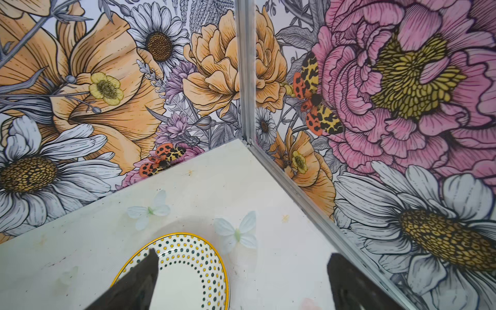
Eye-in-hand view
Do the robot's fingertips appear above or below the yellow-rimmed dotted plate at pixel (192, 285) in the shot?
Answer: above
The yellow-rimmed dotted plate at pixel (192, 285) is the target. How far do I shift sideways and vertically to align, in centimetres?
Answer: left 9.9 cm; down 25.5 cm
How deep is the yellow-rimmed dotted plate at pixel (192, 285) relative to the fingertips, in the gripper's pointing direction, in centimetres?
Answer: about 13.4 cm
